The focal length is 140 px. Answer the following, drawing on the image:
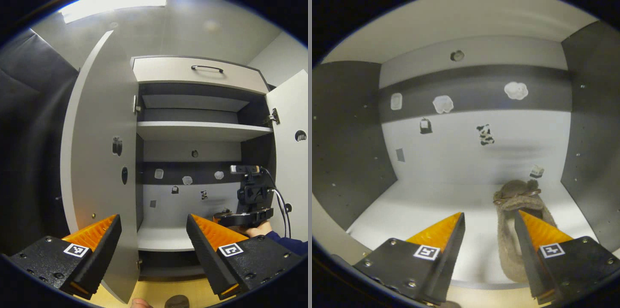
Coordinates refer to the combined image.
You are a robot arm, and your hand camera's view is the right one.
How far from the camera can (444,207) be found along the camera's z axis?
0.921ft

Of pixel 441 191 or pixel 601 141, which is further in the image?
pixel 441 191

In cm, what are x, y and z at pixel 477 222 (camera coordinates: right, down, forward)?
(1.7, 14.6, 22.8)

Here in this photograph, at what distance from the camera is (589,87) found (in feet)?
0.470

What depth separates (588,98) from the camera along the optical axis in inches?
6.13

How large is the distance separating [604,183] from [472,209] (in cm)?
25.7

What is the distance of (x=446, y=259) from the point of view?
0.064 meters

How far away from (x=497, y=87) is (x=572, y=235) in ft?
1.167

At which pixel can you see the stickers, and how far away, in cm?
(485, 134), 29.7 cm

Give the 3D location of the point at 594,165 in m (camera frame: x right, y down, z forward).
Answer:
(0.218, 0.021, 0.159)

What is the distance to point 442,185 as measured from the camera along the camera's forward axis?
14.32 inches

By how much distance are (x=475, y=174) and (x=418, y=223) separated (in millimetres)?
190

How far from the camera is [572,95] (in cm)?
21.3

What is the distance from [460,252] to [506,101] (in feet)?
1.080

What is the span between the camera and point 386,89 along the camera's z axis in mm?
288

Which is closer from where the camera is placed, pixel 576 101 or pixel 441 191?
pixel 576 101

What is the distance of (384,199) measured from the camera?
1.028 ft
